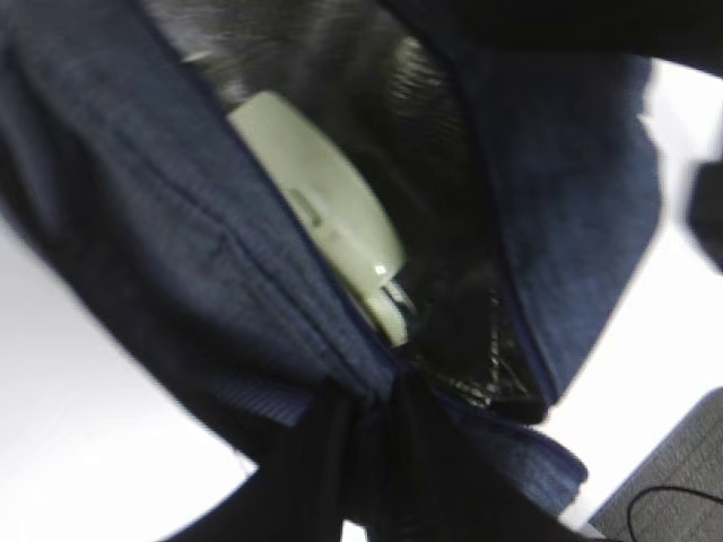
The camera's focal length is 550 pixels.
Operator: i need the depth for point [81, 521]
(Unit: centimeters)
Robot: 26.7 centimeters.
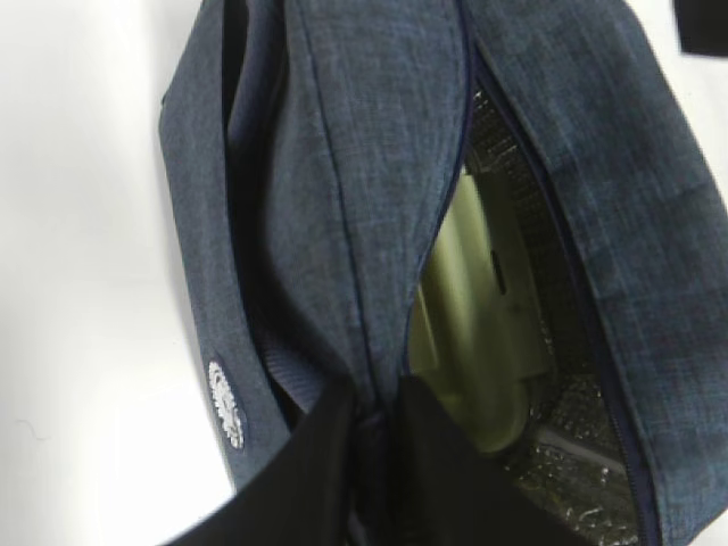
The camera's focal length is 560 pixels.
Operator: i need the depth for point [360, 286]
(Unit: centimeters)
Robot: 10.7 centimeters.
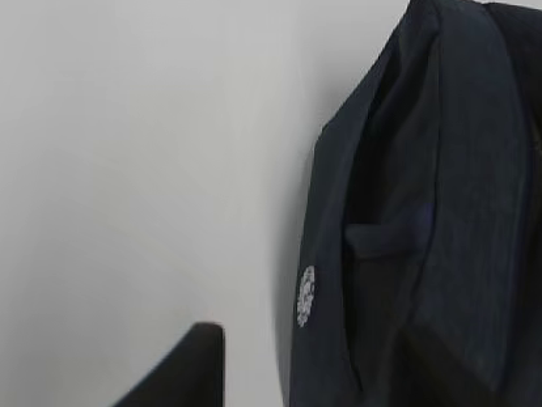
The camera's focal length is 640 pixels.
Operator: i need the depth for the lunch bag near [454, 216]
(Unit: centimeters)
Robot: 24.4 centimeters.
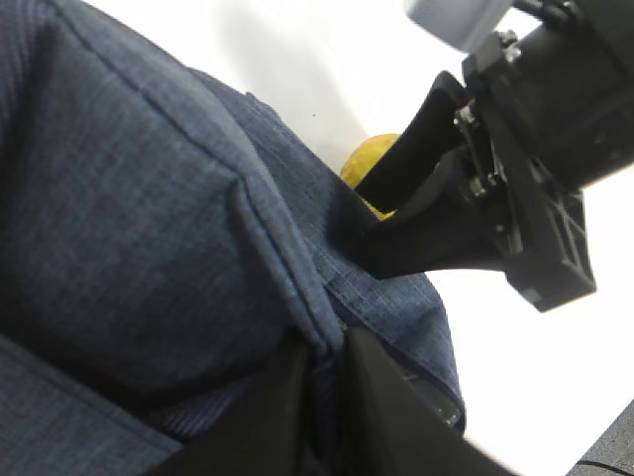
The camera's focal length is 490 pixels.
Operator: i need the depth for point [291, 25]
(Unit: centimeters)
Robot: 34.2 centimeters.
